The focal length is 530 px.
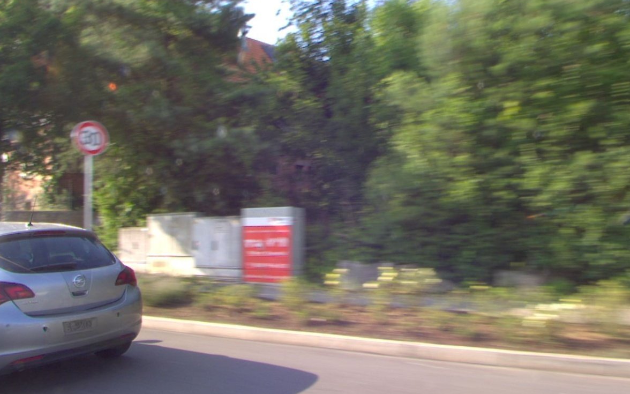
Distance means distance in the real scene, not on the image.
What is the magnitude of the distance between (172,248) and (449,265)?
660 centimetres

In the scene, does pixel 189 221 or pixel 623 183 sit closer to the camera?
pixel 623 183

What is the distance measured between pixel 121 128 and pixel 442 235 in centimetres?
815

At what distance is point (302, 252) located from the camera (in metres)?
11.3

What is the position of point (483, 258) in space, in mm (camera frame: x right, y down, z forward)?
(2913, 1020, 8928)

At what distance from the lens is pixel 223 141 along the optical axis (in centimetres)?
1173

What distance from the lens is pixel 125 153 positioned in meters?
14.0

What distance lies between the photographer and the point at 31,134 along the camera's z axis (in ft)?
36.0

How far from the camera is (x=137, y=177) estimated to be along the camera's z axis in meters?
15.1

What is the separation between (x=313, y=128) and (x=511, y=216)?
22.0 ft

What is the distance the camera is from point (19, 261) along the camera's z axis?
175 inches

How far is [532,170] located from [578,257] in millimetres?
1570

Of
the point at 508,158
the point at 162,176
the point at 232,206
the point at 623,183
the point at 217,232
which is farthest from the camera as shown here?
the point at 232,206

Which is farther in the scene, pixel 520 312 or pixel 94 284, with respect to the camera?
pixel 520 312

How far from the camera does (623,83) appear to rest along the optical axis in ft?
26.9

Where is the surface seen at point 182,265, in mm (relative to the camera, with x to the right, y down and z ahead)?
(-3049, 1538, 12329)

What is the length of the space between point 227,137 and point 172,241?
2692mm

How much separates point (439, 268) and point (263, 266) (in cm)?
373

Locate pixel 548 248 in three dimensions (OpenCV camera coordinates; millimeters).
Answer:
(3893, 832, 8577)

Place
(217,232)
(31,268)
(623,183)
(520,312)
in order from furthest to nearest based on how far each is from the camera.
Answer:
(217,232) → (623,183) → (520,312) → (31,268)

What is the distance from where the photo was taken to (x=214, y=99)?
14.0 m

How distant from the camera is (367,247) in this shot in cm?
1020

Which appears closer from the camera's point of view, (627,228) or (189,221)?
(627,228)
